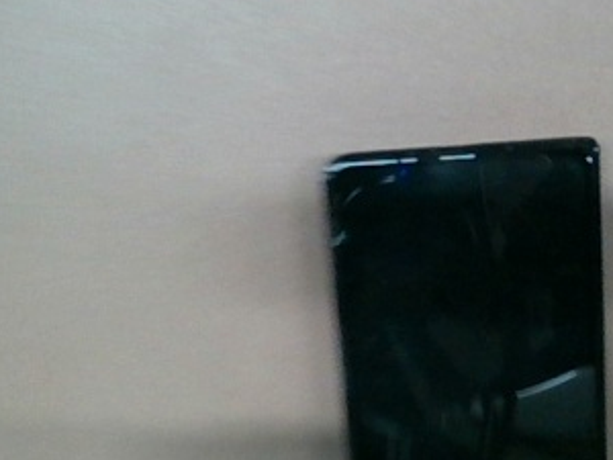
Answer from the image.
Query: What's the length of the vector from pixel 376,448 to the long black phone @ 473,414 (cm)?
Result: approx. 2.8 cm
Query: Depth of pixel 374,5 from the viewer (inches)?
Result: approx. 8.0 in
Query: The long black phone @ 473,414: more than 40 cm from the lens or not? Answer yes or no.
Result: no
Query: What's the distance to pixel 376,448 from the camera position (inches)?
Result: approx. 8.5 in
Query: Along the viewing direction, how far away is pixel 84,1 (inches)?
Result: approx. 8.4 in
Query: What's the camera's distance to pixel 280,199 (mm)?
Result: approx. 215 mm
